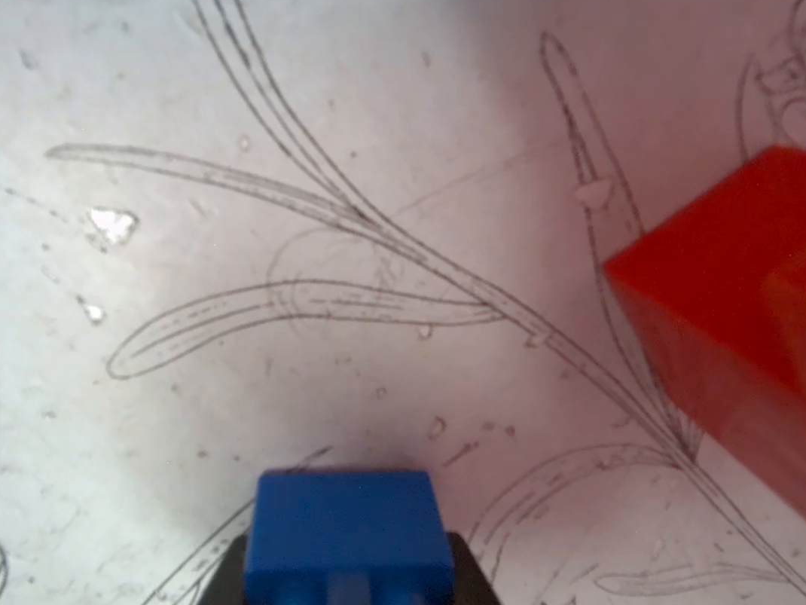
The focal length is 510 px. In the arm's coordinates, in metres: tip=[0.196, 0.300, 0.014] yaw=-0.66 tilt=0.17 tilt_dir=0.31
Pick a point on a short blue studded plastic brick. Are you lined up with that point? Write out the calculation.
Short blue studded plastic brick: pixel (347, 530)
Spot straight below the gripper: (348, 567)
Gap right in the image ≈ -0.001 m
Gap up in the image ≈ 0.016 m
Image right, in the arm's axes = (cos(yaw), sin(yaw)) = (cos(-0.66), sin(-0.66)) = (0.790, -0.613)
Image up, in the arm's axes = (-sin(yaw), cos(yaw)) = (0.613, 0.790)
Move = gap right * image right + gap up * image up = -0.001 * (0.790, -0.613) + 0.016 * (0.613, 0.790) = (0.009, 0.013) m
Goal = tip + move = (0.196, 0.300) + (0.009, 0.013) = (0.205, 0.313) m
Length of the move = sqrt(0.009^2 + 0.013^2) = 0.016 m
Lined up (within 0.02 m)? 0.016 < 0.02, so yes
